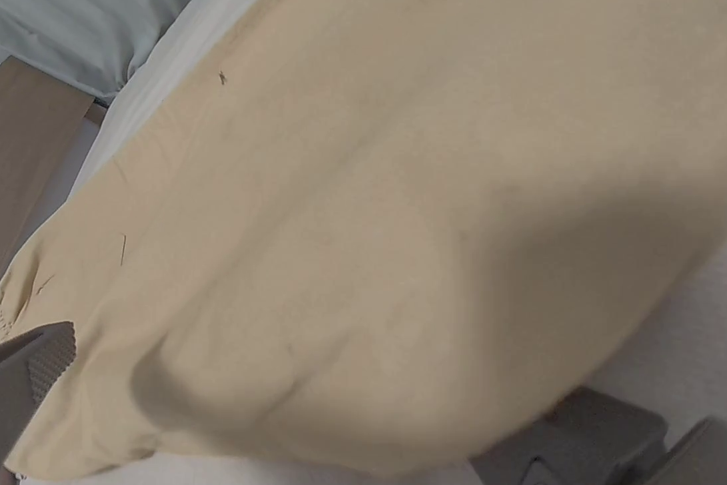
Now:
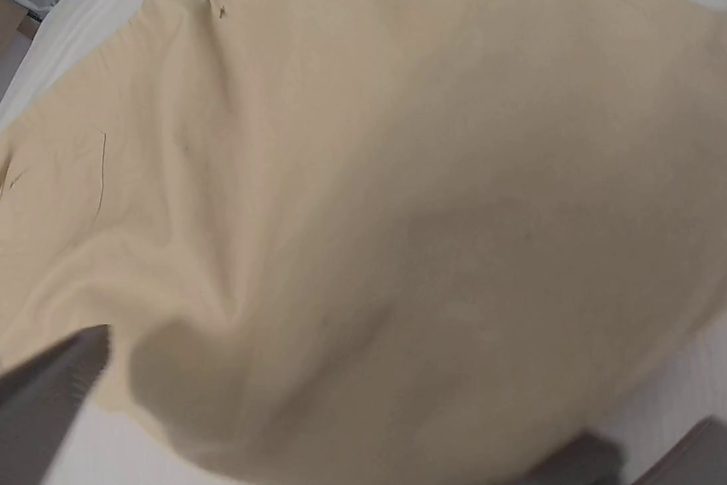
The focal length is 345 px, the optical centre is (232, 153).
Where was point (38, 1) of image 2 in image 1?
[103, 88]
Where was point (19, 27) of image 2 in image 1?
[87, 115]
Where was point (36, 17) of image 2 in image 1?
[103, 103]
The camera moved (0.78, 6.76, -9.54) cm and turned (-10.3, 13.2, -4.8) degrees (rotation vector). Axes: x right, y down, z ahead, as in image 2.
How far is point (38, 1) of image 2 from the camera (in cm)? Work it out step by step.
In image 1: (103, 88)
Lens distortion: too large to triangulate
Depth by eye ≈ 118.1 cm
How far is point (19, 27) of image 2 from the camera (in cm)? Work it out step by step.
In image 1: (87, 115)
Lens distortion: too large to triangulate
Depth by eye ≈ 118.2 cm
